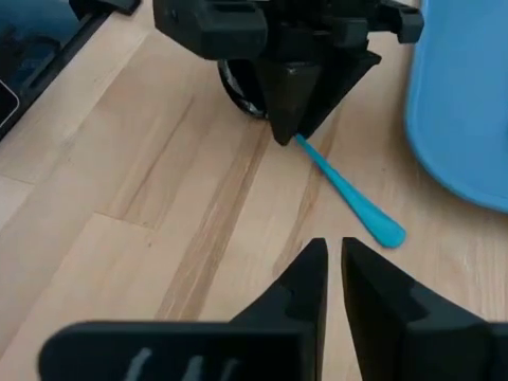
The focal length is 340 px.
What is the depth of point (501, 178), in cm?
25.9
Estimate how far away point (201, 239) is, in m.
0.218
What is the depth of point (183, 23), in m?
0.144
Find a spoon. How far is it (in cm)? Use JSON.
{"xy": [387, 232], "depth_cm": 23.0}
